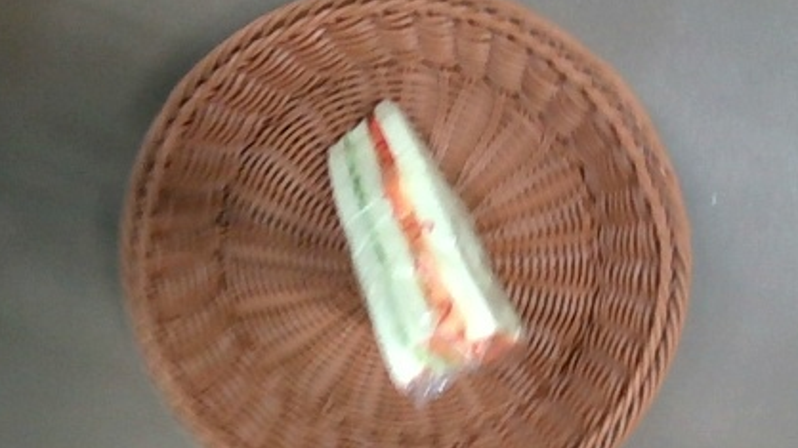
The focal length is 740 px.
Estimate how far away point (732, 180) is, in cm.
41.6
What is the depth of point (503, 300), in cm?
34.3
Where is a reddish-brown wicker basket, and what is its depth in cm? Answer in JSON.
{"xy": [243, 302], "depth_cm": 43.1}
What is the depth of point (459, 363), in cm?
31.0
